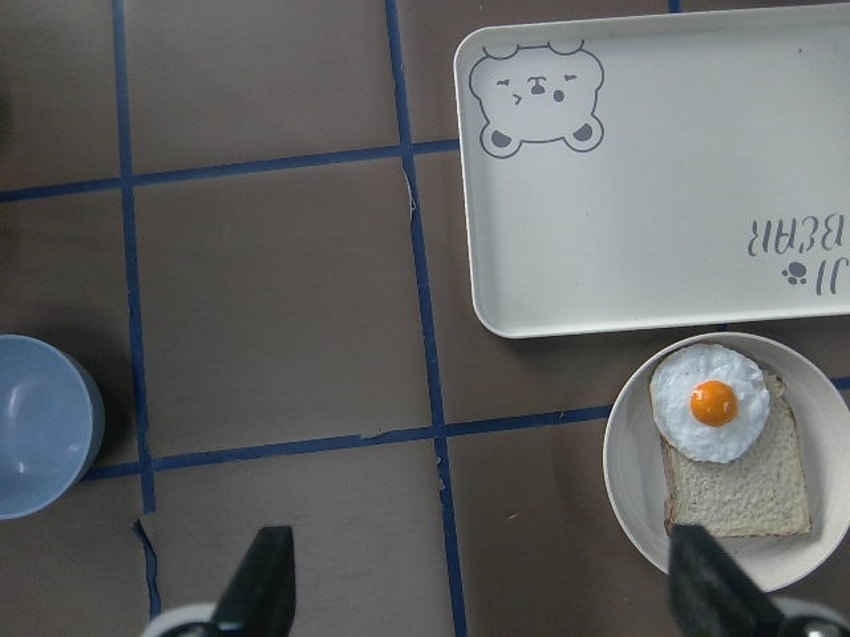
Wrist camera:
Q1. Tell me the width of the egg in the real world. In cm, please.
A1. 8.9

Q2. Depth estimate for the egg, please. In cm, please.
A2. 46.6

